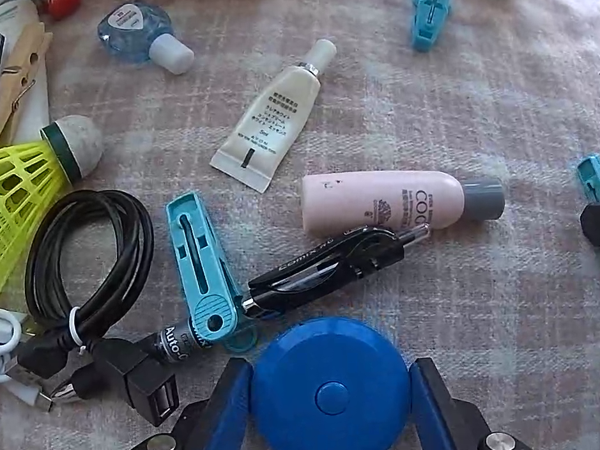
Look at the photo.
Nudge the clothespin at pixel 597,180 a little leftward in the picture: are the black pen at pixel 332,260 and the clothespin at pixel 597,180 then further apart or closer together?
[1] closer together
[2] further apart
1
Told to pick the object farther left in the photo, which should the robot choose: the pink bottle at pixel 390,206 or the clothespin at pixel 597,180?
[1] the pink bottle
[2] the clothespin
1
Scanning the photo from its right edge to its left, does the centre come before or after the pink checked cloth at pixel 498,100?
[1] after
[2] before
1
